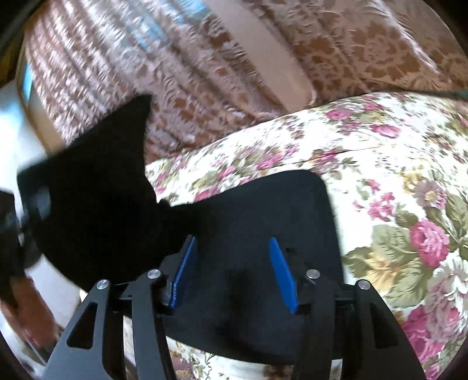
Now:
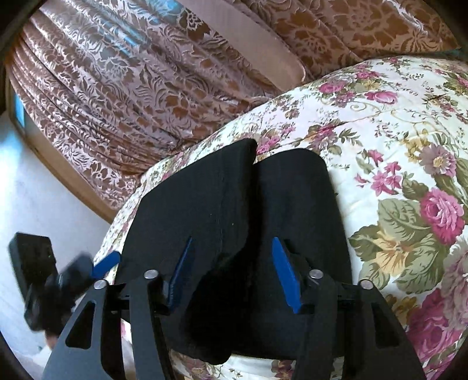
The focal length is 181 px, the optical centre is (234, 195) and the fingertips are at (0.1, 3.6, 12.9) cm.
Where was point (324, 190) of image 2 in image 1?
[323, 211]
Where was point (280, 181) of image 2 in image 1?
[282, 198]
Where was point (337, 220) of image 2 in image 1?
[333, 239]
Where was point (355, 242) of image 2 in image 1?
[348, 260]
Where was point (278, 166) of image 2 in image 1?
[281, 184]
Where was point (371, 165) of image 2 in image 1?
[367, 193]
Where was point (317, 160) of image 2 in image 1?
[319, 183]
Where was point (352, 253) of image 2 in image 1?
[345, 270]
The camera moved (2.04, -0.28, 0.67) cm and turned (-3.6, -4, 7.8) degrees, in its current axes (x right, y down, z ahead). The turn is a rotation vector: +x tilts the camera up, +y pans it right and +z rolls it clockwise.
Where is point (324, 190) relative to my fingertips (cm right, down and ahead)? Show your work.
In image 1: (323, 211)
Lens distortion: too large to triangulate
Depth by eye ≈ 13.9 cm
Right of the camera ≈ 7.6 cm
Down from the camera ≈ -0.4 cm
From the fingertips = (right, down, depth) − fingertips = (7.6, -0.4, 13.9) − (0.1, 3.6, 12.9) = (7.5, -4.0, 1.0) cm
Is that point where the fingertips would close? no
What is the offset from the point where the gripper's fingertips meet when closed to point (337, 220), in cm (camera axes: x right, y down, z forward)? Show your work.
In image 1: (333, 239)
Lens distortion: too large to triangulate
Depth by eye ≈ 12.1 cm
Right of the camera ≈ 7.8 cm
Down from the camera ≈ 1.9 cm
From the fingertips = (right, down, depth) − fingertips = (7.8, 1.9, 12.1) − (0.1, 3.6, 12.9) = (7.7, -1.7, -0.8) cm
Is that point where the fingertips would close? no
